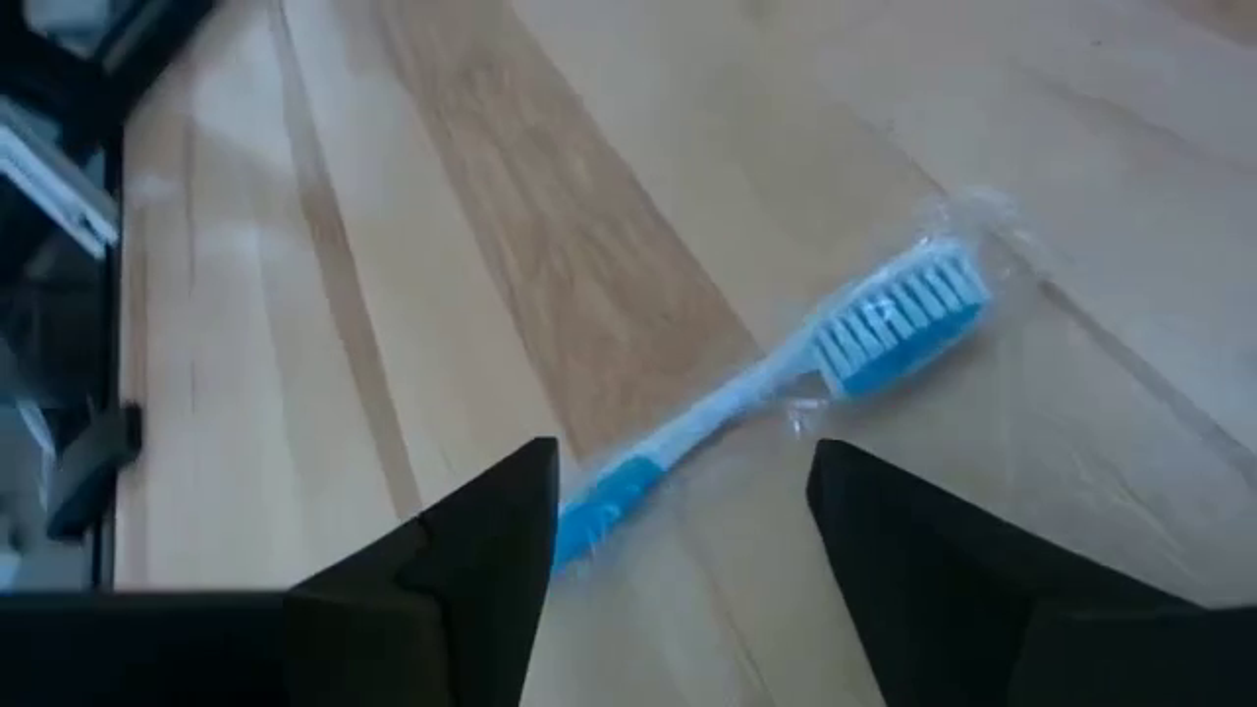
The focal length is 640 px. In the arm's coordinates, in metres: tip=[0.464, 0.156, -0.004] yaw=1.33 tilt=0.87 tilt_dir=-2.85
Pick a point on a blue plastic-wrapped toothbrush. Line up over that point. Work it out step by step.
Blue plastic-wrapped toothbrush: at (774, 370)
Where the gripper would land: (718, 474)
Offset right in the image ≈ 0.013 m
Offset up in the image ≈ 0.018 m
Image right, in the arm's axes = (cos(yaw), sin(yaw)) = (cos(1.33), sin(1.33)) = (0.238, 0.971)
Image up, in the arm's axes = (-sin(yaw), cos(yaw)) = (-0.971, 0.238)
Move = offset right * image right + offset up * image up = 0.013 * (0.238, 0.971) + 0.018 * (-0.971, 0.238) = (-0.014, 0.017) m
Target = tip + move = (0.464, 0.156) + (-0.014, 0.017) = (0.450, 0.173) m
Length of the move = sqrt((-0.014)^2 + 0.017^2) = 0.022 m
Lined up to begin with (within 0.02 m)? 0.022 >= 0.02, so no
